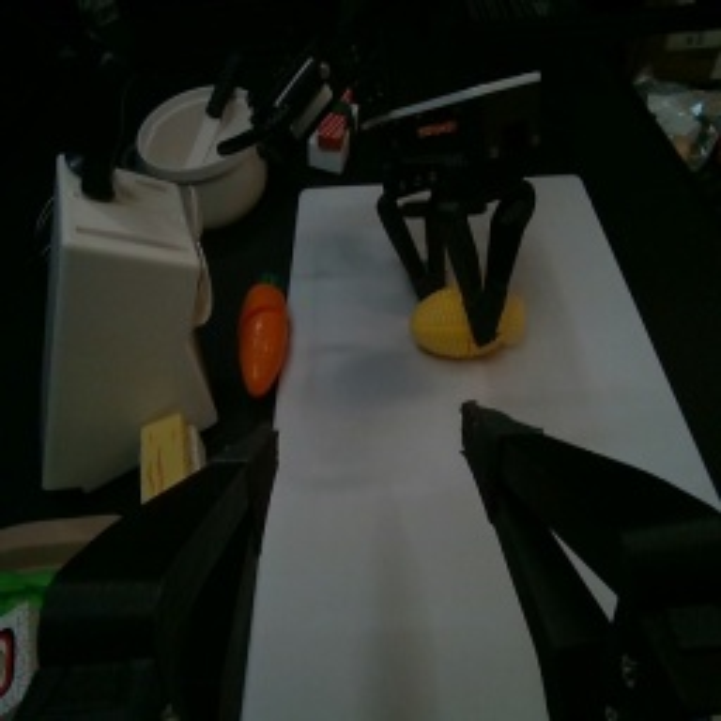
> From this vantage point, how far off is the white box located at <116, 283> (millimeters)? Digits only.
250
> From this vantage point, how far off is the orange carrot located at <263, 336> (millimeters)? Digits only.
335
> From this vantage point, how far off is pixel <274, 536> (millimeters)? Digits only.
287
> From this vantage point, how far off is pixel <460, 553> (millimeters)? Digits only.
274
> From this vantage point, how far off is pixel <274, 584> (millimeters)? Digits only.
272
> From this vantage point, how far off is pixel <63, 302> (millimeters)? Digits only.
243
